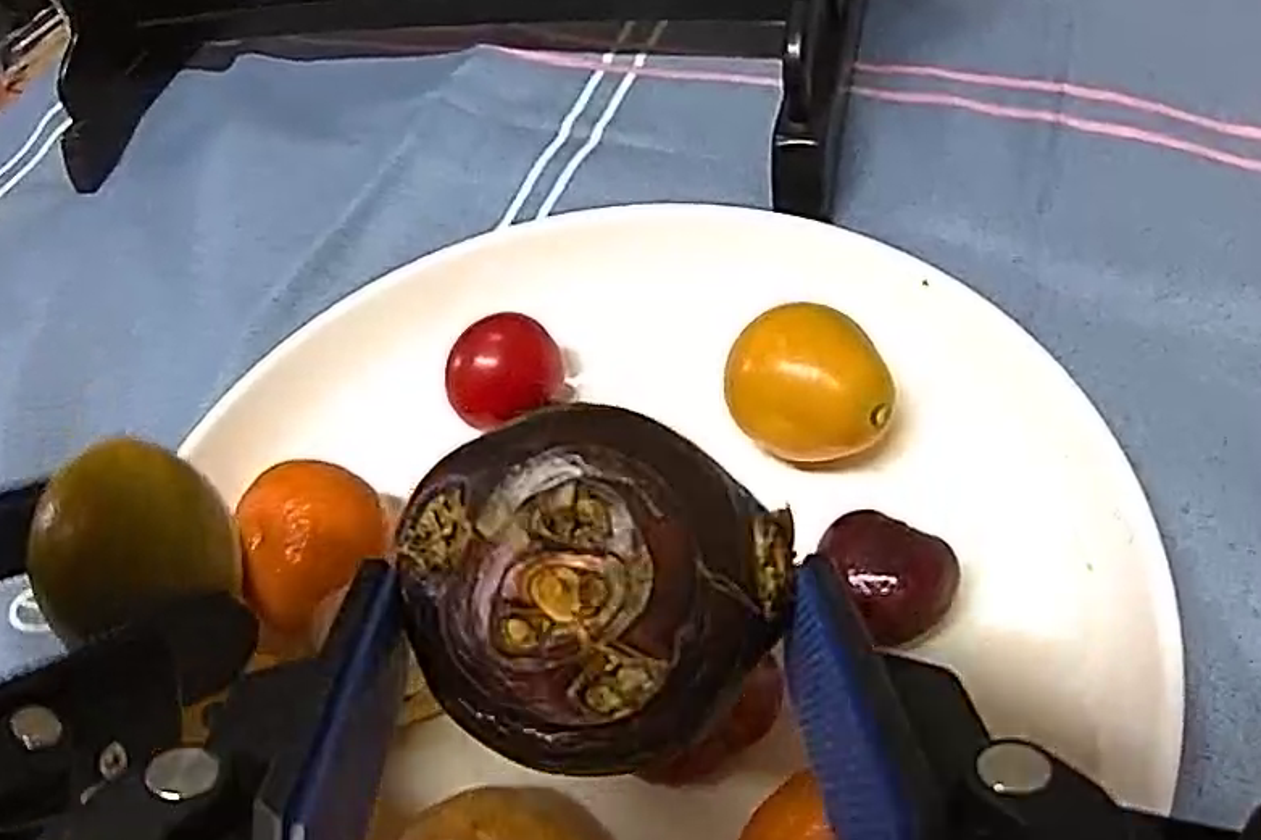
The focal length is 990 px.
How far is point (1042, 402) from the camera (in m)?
0.210
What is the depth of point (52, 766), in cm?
10.0
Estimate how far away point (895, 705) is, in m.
0.087
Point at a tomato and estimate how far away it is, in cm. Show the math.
Location: (503, 365)
Opposite edges: (447, 392), (555, 342)
Apparent size = √((555 - 447)² + (392 - 342)²) = 119 px
Real size ≈ 3.1 cm
Distance = focal length · real size / apparent size = 990 · 3.1 / 119 = 25.8 cm
